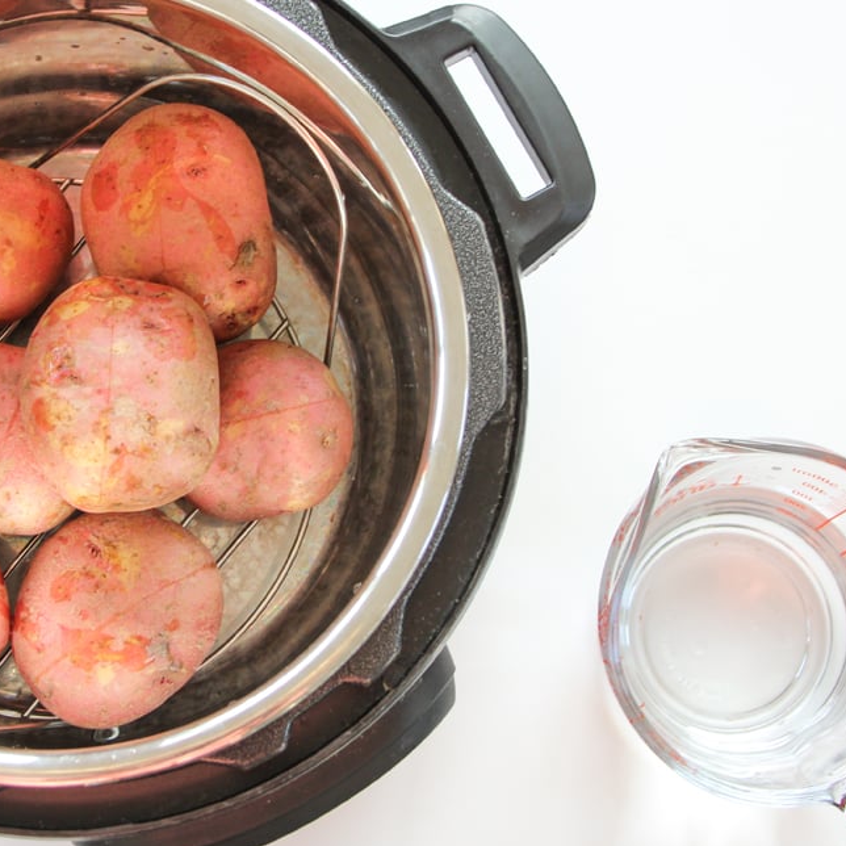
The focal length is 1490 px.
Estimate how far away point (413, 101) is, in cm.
38.7
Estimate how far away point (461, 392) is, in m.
0.36
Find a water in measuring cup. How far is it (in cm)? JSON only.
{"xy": [745, 649], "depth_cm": 45.6}
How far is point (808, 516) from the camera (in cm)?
44.5
